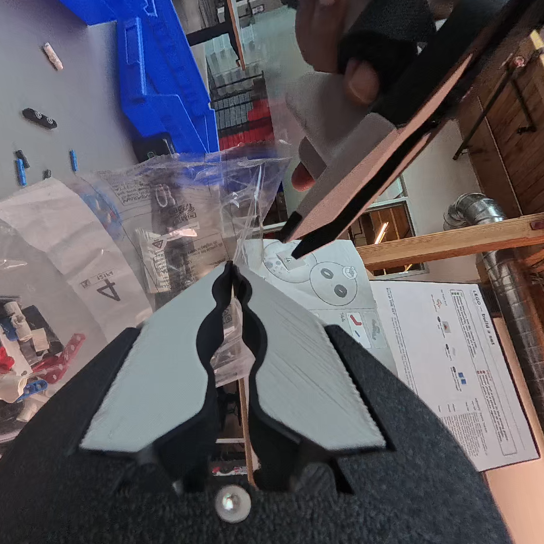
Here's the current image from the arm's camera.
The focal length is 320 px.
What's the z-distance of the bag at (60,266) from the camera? 6.5 in.
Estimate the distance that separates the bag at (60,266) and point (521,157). 188.0 in.
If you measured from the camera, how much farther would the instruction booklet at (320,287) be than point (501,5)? 13.2 in.
